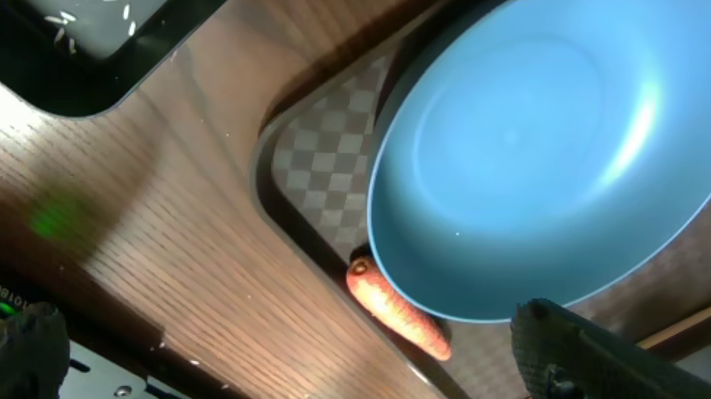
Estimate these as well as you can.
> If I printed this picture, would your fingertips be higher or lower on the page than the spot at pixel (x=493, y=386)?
higher
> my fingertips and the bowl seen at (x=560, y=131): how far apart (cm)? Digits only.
24.3
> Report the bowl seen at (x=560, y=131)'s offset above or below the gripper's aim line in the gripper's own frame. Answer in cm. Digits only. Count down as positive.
3.3
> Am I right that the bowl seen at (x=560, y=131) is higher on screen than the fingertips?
yes
